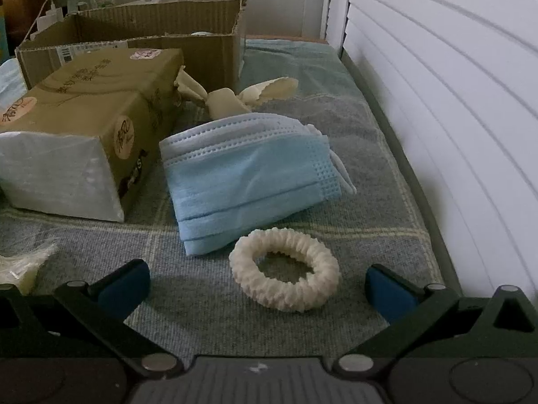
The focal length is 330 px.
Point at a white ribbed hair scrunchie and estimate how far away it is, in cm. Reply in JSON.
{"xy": [310, 292], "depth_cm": 13.1}
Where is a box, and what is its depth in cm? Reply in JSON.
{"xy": [74, 149], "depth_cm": 14.2}
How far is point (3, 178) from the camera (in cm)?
15.7
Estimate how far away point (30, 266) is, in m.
0.138
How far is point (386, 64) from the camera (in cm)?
29.6
